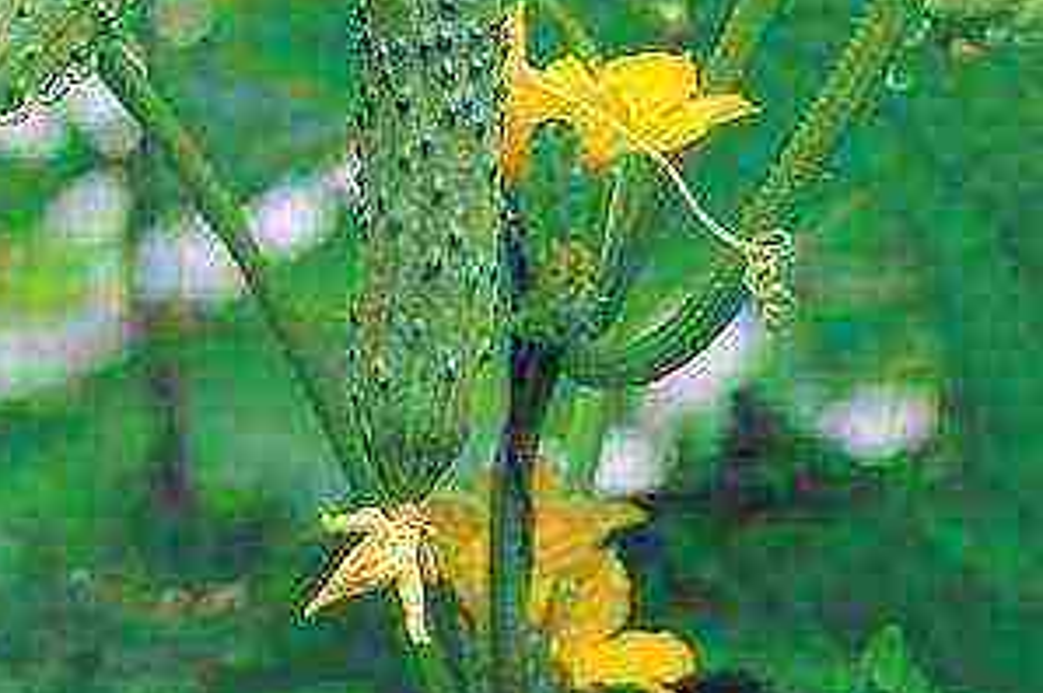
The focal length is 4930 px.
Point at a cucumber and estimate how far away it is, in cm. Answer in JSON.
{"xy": [428, 162], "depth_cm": 74.8}
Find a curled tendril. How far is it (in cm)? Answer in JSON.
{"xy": [750, 250], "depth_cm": 75.9}
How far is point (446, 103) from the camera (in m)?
0.75
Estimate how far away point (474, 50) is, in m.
0.76
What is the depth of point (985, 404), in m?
1.03
